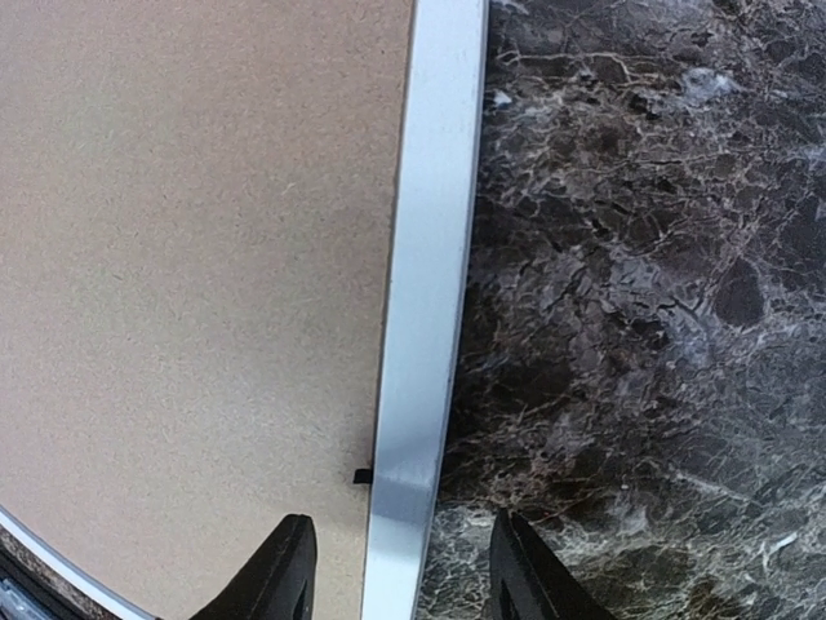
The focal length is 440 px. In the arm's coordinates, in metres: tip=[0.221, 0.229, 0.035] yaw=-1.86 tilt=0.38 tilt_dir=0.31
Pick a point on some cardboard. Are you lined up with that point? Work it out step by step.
Cardboard: at (199, 149)
Going straight down, the gripper lands at: (416, 501)
Error right in the picture ~ -0.065 m
Error up in the picture ~ 0.096 m
Picture right, in the arm's axes = (cos(yaw), sin(yaw)) = (cos(-1.86), sin(-1.86)) = (-0.285, -0.958)
Picture up, in the arm's axes = (-sin(yaw), cos(yaw)) = (0.958, -0.285)
Move = error right * picture right + error up * picture up = -0.065 * (-0.285, -0.958) + 0.096 * (0.958, -0.285) = (0.110, 0.035) m
Target = tip + move = (0.221, 0.229) + (0.110, 0.035) = (0.331, 0.264) m
Length of the move = sqrt(0.110**2 + 0.035**2) = 0.115 m
Lined up (within 0.02 m)? 0.115 >= 0.02, so no
